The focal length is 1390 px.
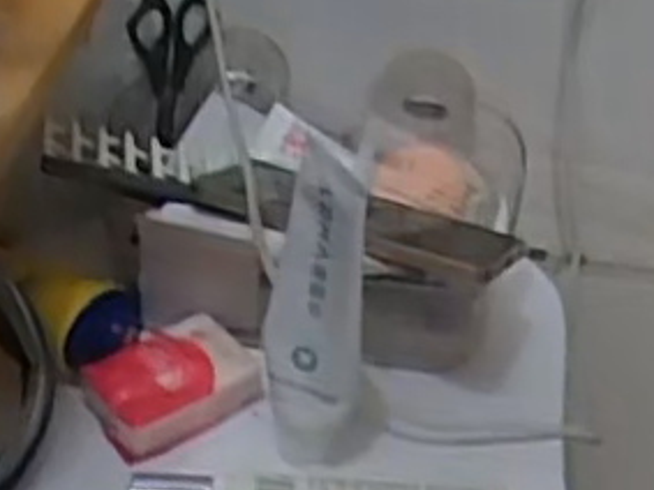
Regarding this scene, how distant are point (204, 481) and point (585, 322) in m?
0.336

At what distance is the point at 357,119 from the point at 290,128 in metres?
0.045

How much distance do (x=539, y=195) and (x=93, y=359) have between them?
274mm

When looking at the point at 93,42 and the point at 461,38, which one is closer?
the point at 93,42

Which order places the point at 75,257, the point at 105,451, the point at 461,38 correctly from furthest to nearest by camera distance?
the point at 461,38, the point at 75,257, the point at 105,451

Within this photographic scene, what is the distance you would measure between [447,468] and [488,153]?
0.197m

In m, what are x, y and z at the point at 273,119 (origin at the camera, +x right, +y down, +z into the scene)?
(-0.030, -0.072, 0.789)

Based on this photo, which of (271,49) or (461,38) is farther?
(461,38)

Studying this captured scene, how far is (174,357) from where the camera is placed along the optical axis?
2.318 ft

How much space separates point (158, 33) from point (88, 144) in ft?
0.273

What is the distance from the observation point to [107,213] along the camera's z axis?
2.402 ft

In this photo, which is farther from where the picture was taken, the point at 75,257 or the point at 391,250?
the point at 75,257

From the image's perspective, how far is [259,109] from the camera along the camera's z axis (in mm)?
792

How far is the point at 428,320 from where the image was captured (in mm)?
717

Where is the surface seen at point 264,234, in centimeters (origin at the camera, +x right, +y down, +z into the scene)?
(-3.1, -0.5, 69.5)

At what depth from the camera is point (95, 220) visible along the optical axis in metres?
0.735

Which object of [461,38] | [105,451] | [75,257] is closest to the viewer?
[105,451]

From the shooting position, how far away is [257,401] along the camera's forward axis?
0.707m

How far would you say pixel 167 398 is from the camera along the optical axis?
693mm

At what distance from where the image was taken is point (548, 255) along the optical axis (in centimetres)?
84.6

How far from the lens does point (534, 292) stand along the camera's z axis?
2.582 ft

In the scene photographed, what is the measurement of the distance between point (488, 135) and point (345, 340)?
0.655 ft

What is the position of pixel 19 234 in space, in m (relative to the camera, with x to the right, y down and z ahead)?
(-0.165, -0.006, 0.745)
